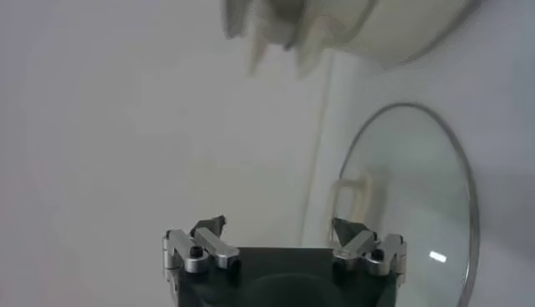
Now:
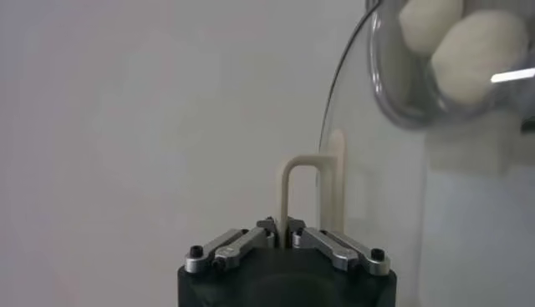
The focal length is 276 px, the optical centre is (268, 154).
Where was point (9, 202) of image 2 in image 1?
out of view
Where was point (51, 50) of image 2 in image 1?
out of view
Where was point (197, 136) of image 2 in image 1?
[112, 76]
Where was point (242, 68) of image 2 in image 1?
[160, 18]
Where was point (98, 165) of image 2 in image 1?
[8, 93]
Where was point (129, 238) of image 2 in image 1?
[35, 167]
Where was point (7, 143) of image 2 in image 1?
out of view
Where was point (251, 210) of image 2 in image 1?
[156, 151]
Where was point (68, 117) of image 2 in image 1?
out of view
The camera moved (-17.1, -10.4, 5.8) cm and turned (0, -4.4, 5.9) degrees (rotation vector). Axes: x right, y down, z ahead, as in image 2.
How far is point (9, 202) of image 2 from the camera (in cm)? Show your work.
Same point in image 1: out of view, so can't triangulate
Depth ≈ 61.6 cm
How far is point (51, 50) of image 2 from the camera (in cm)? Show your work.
Same point in image 1: out of view, so can't triangulate
Depth ≈ 58.7 cm
